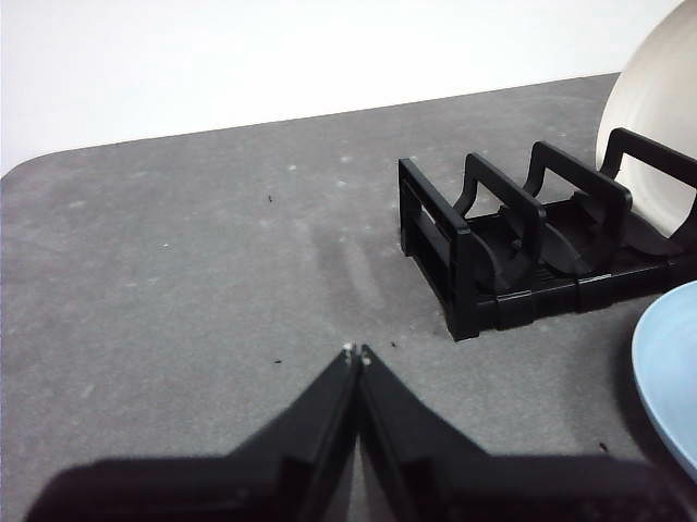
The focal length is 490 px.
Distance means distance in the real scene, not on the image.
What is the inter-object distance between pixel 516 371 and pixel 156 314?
0.251 metres

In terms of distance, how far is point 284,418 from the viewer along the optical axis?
0.091 meters

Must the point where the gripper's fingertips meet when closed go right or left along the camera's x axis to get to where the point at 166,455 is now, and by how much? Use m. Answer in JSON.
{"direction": "left", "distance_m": 0.099}

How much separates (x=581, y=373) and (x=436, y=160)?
13.62 inches

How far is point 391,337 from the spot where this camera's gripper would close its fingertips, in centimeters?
18.9

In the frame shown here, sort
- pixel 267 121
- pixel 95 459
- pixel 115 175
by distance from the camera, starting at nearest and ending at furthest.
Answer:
pixel 95 459 → pixel 115 175 → pixel 267 121

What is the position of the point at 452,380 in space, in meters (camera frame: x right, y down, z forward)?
(0.055, 0.068, 0.284)

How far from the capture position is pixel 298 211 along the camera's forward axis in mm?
488

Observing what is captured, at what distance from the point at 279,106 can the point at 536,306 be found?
568mm

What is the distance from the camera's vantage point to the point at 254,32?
2.297ft

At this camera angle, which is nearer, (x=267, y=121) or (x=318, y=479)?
(x=318, y=479)

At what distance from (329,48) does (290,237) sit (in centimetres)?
40.7

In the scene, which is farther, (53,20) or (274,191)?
(53,20)

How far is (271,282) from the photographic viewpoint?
0.385 m

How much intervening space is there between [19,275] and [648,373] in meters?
0.476

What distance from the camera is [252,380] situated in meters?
0.297

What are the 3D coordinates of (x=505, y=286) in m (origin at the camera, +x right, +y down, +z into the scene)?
(0.093, 0.016, 0.310)

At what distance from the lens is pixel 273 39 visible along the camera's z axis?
2.328 feet

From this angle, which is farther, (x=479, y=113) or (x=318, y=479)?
(x=479, y=113)

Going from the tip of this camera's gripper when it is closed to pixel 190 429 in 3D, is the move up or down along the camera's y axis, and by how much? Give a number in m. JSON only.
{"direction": "down", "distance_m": 0.065}

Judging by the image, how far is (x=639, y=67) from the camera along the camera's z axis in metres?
0.407

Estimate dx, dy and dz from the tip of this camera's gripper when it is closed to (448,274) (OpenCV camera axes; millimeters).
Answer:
(55, -19, 167)

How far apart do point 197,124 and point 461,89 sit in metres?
0.417

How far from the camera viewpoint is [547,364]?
28.7 cm

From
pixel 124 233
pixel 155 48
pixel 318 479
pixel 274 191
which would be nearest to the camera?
pixel 318 479

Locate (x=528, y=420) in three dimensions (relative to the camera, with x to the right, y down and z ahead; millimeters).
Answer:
(89, 82, 257)

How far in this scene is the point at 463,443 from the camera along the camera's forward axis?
83 millimetres
